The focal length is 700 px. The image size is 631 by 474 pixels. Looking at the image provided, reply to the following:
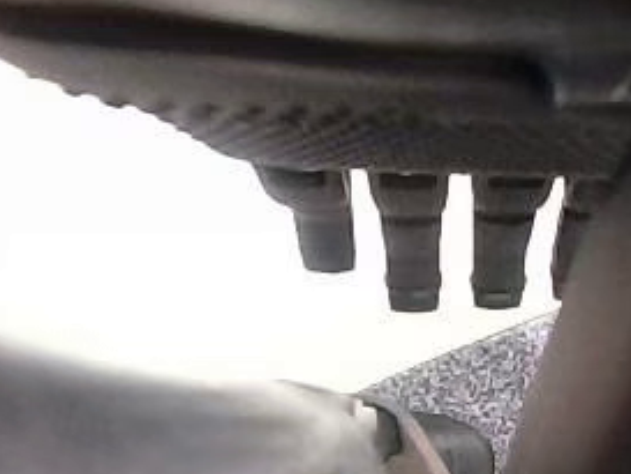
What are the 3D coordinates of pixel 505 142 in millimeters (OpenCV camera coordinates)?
(20, -10, 73)

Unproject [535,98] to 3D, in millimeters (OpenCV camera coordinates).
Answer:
(20, -12, 62)

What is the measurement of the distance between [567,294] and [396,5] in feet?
0.092

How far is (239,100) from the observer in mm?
74

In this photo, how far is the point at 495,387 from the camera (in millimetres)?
465

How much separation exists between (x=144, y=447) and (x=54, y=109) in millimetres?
543

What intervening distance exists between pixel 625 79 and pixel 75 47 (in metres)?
0.048

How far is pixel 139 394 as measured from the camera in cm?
7.7

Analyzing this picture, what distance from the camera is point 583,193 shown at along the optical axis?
4.06 inches

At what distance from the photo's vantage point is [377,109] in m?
0.071

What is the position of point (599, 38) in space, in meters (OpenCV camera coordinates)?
(0.023, -0.016, 0.056)

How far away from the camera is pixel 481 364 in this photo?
47.4 cm

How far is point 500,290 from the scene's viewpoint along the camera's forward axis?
0.152 meters

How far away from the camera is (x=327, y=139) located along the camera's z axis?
3.19 inches

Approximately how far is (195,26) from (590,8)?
0.032 m

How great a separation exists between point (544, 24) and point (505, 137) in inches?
0.66

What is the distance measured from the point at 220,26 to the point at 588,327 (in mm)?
39

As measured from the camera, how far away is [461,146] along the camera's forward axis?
0.076m
